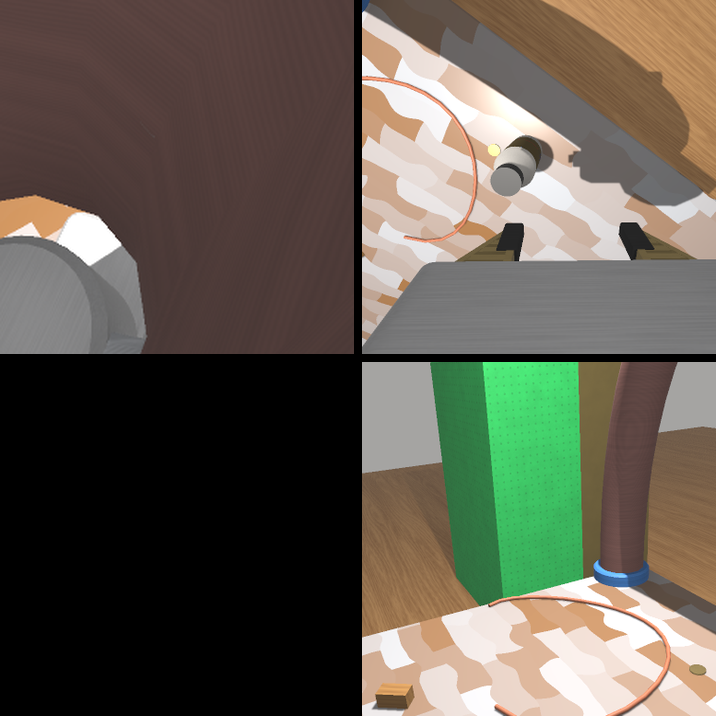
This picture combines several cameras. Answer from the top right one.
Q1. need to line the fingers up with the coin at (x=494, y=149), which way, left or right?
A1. left

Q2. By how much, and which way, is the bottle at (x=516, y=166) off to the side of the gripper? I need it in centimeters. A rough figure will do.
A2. 5 cm left

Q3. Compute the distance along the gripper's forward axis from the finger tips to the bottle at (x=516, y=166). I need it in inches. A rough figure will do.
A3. around 5 in

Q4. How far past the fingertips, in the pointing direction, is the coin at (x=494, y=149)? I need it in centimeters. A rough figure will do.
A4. around 23 cm

